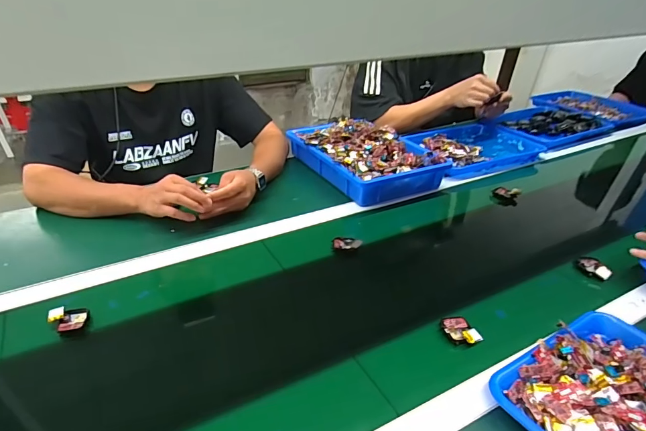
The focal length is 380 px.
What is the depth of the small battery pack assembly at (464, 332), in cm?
52.1
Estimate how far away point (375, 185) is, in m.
0.892
